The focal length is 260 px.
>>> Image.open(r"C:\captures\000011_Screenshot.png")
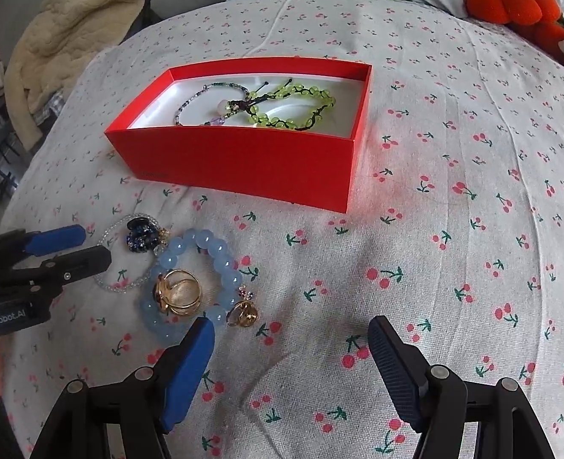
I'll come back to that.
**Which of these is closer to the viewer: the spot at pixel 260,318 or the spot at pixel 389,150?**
spot at pixel 260,318

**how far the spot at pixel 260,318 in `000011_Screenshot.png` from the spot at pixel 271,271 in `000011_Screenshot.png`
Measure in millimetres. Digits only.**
27

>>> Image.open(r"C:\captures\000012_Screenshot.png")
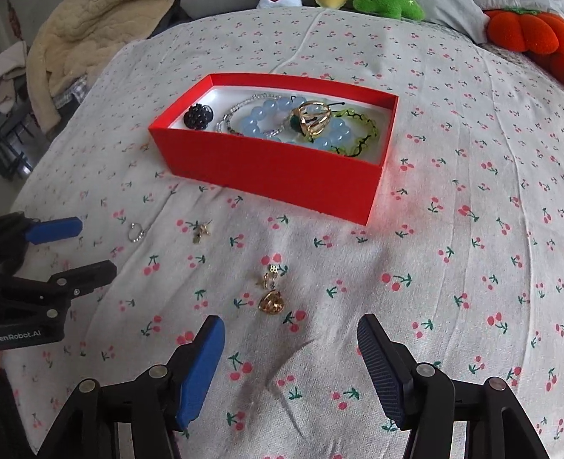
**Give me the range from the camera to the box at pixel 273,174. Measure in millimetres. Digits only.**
172

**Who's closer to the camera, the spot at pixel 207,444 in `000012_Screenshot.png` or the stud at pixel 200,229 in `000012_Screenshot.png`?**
spot at pixel 207,444 in `000012_Screenshot.png`

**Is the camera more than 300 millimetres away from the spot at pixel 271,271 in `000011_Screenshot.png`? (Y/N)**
N

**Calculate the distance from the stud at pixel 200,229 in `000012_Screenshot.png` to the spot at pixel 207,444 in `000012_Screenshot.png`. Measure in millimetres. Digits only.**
145

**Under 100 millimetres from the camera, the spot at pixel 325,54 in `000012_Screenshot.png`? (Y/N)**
N

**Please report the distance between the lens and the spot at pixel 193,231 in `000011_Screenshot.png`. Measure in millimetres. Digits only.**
161

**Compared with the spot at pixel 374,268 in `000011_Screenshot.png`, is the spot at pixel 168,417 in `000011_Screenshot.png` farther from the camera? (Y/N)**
N

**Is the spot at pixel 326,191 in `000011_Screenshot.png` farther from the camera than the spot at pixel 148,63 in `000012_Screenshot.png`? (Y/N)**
N

